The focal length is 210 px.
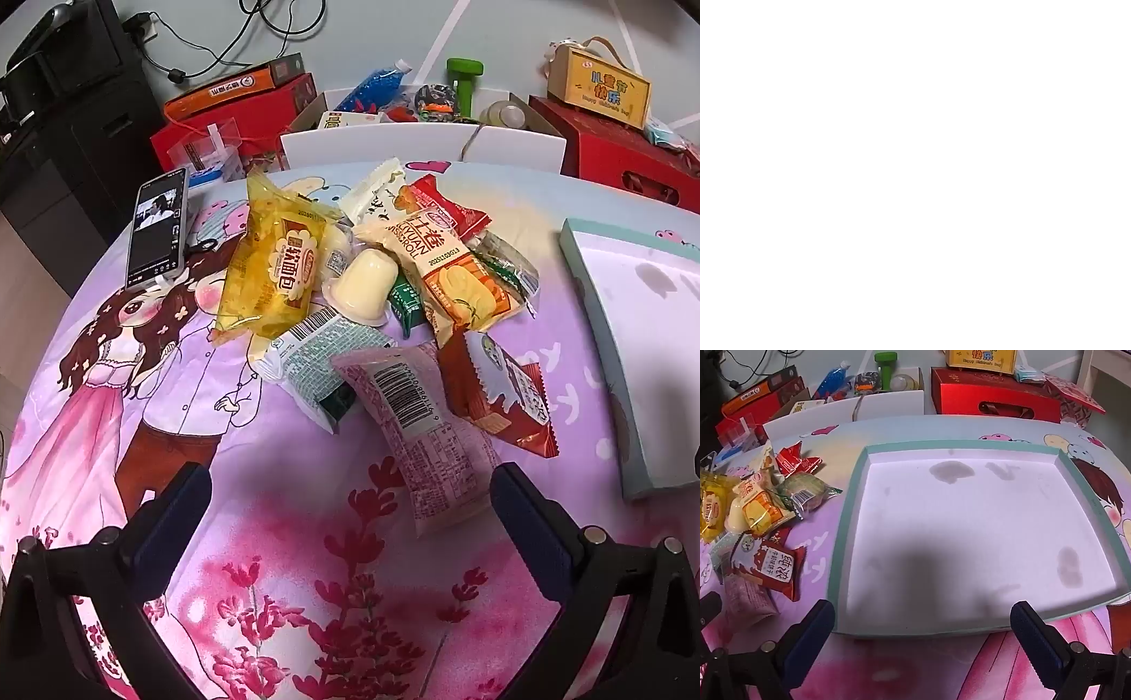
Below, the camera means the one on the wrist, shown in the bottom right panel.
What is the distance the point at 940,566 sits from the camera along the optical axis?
0.187 meters

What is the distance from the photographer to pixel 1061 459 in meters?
0.258

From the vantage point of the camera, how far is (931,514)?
225 millimetres

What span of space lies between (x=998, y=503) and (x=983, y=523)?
38 mm

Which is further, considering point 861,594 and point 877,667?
point 861,594

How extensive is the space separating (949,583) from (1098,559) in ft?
0.583

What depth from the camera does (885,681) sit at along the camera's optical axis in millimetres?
130

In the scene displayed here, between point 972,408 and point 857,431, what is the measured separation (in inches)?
10.62

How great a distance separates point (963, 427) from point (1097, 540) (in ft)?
0.930

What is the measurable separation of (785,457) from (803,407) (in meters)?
0.355

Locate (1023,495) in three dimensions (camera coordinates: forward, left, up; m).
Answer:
(0.235, -0.131, 0.038)

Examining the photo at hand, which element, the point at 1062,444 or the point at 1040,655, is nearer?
the point at 1040,655

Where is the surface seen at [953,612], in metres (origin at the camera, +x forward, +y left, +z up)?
(0.160, -0.031, -0.071)

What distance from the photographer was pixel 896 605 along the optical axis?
168 mm

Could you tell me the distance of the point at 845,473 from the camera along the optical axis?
282mm

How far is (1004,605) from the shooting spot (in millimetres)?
159

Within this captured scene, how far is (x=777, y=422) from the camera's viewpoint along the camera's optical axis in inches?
15.78

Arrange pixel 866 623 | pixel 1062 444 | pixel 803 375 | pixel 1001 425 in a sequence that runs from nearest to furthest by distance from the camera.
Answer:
pixel 866 623 → pixel 1062 444 → pixel 1001 425 → pixel 803 375

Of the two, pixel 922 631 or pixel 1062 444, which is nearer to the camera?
pixel 922 631

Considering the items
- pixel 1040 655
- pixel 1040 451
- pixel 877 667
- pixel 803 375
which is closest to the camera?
pixel 1040 655

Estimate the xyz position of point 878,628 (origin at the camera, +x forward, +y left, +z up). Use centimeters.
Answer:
(15.7, 3.1, -8.4)

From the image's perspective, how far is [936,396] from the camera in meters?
0.486

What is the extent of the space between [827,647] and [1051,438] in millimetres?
460
